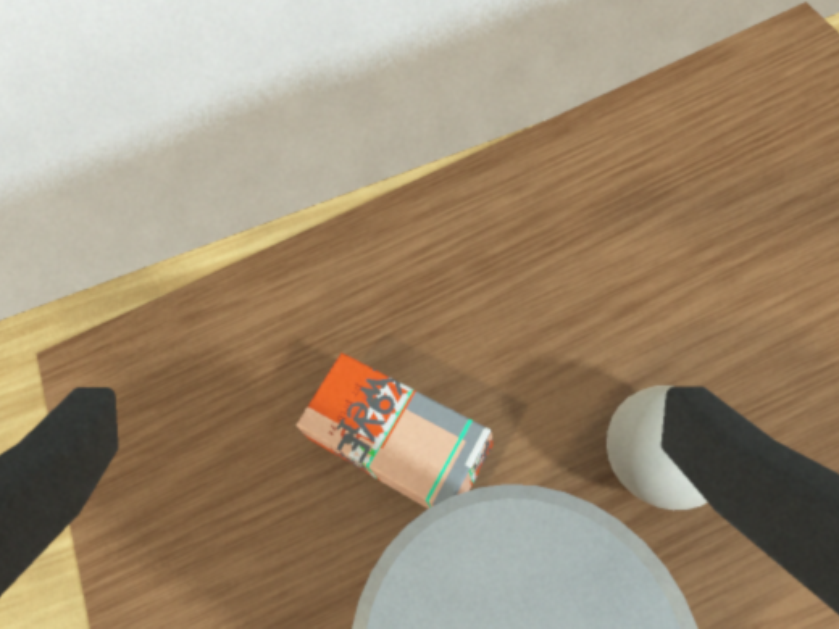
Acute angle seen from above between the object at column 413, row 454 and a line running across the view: 30 degrees
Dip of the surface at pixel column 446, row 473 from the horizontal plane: 0 degrees
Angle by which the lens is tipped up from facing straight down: 25 degrees
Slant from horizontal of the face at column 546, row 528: 0 degrees
